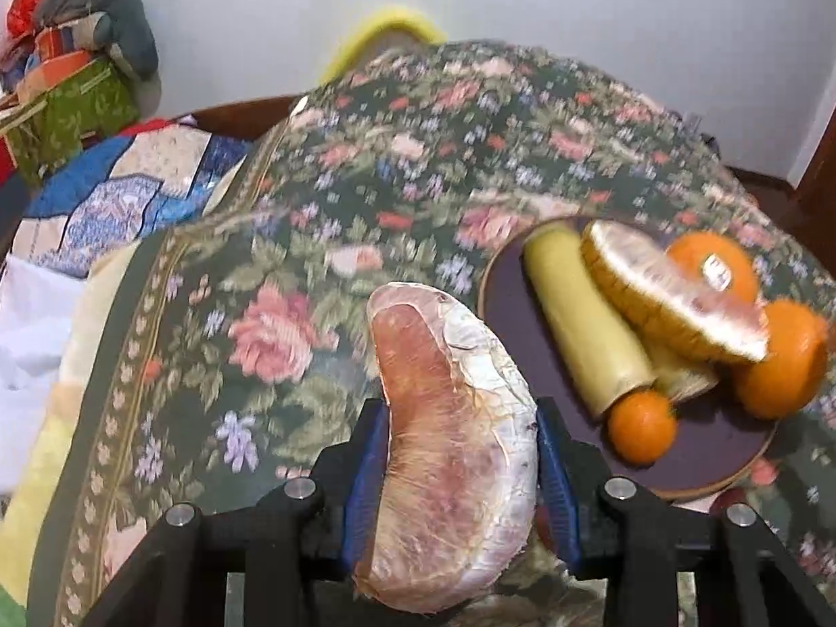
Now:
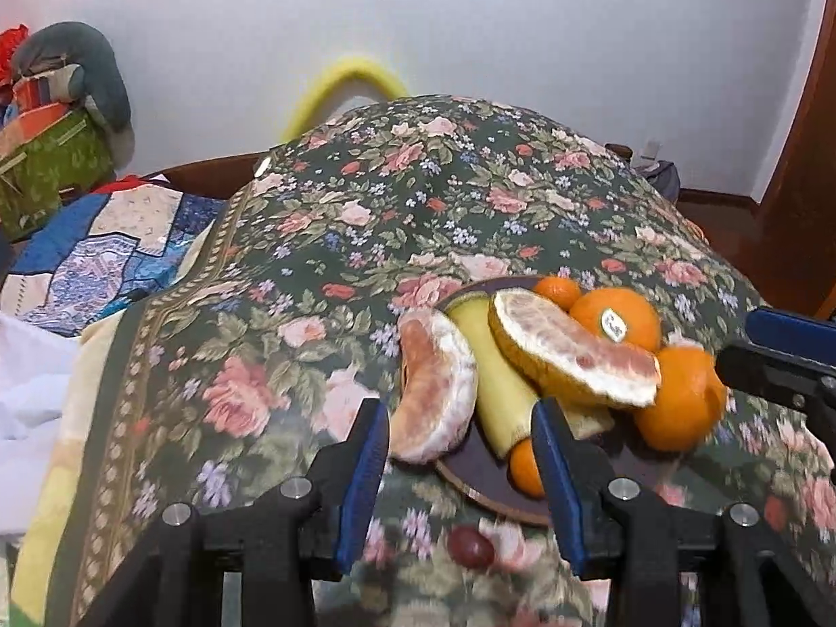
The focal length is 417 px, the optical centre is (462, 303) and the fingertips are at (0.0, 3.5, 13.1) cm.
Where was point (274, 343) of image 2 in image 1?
[320, 272]
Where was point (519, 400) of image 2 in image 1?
[625, 346]
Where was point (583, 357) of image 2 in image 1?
[697, 300]
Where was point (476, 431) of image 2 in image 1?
[563, 386]
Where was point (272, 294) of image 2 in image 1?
[317, 219]
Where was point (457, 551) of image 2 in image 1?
[541, 532]
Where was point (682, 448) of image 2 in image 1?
[782, 415]
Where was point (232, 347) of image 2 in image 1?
[267, 275]
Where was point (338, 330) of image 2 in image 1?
[398, 259]
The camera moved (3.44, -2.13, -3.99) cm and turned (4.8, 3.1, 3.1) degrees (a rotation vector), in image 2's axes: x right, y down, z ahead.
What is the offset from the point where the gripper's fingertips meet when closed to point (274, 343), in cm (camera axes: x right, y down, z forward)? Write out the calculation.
Match in image 1: (320, 272)
Lens distortion: too large to triangulate
Estimated depth ~ 25.8 cm
Right of the camera ~ -12.6 cm
Down from the camera ~ 2.7 cm
Offset = (right, down, depth) - fingertips = (-12.6, 2.7, 25.8) - (0.0, 3.5, 13.1) = (-12.6, -0.8, 12.7) cm
Between the fingers? no
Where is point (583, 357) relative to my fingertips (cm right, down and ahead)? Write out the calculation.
Match in image 1: (697, 300)
Lens distortion: too large to triangulate
Estimated depth ~ 21.5 cm
Right of the camera ~ 6.5 cm
Down from the camera ~ 2.9 cm
Offset = (right, down, depth) - fingertips = (6.5, 2.9, 21.5) - (0.0, 3.5, 13.1) = (6.5, -0.6, 8.4) cm
Between the fingers? no
